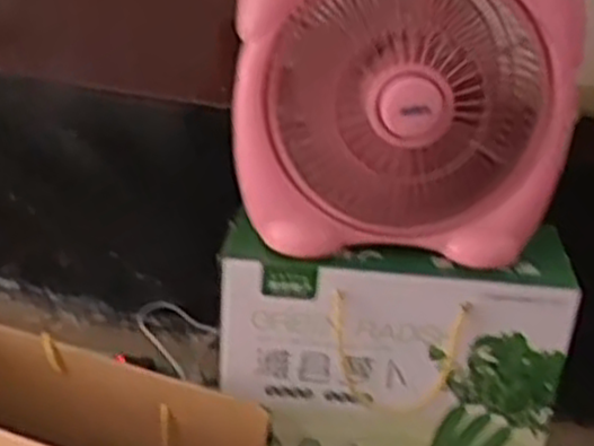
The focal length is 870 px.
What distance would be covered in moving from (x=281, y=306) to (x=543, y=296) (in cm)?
26.1

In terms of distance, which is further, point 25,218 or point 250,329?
point 25,218

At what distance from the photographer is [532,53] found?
2.877 ft

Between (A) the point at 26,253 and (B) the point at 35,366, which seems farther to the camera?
(A) the point at 26,253

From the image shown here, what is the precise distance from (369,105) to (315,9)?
0.11 m

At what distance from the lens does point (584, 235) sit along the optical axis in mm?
1412

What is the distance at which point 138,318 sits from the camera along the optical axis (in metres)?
1.32

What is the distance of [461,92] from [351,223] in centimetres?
16.8

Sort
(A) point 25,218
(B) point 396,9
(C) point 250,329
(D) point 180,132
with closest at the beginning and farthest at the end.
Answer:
(B) point 396,9 < (C) point 250,329 < (A) point 25,218 < (D) point 180,132

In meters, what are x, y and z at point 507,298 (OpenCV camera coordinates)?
(0.210, 0.075, 0.863)

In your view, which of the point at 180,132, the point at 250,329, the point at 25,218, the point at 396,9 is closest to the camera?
the point at 396,9

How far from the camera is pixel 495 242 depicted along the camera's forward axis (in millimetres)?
893

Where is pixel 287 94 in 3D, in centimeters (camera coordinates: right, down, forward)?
(-1.0, -14.1, 95.5)

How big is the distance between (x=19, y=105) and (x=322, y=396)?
2.141 feet

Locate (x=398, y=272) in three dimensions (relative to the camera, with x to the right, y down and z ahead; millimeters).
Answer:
(103, 50, 883)

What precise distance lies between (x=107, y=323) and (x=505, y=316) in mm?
700

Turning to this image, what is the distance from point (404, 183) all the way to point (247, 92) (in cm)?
17.6

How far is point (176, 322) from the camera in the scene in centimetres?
132.7

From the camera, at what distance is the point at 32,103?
127.2cm

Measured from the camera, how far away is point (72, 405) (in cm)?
94.7

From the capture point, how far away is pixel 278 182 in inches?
33.92

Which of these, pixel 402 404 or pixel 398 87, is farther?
pixel 402 404

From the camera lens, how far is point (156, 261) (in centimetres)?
133.7
